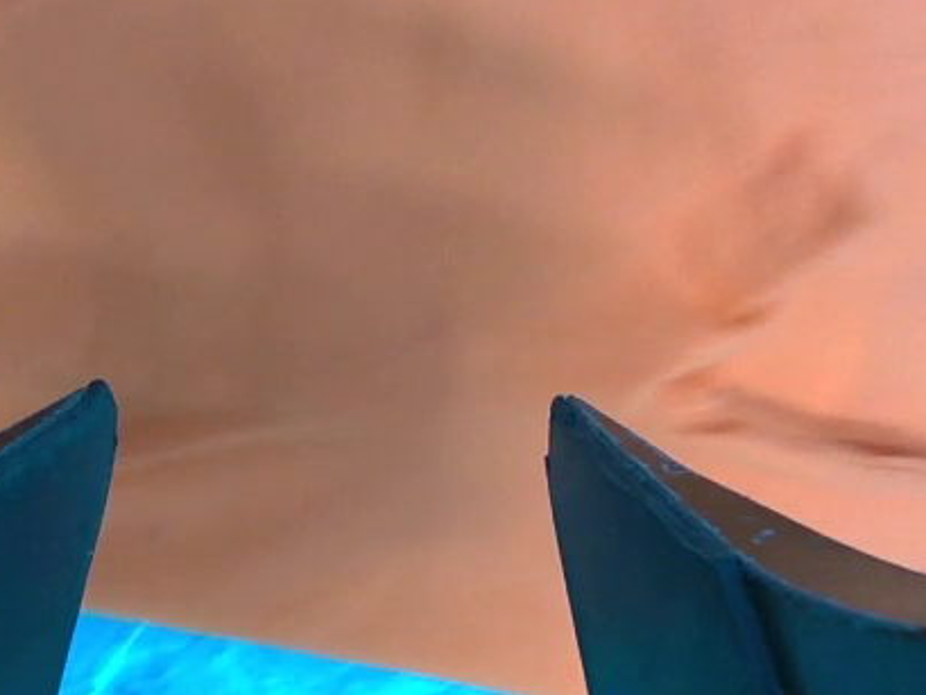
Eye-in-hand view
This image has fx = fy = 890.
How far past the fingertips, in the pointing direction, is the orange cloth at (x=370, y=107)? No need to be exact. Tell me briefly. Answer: Close to 7 cm.
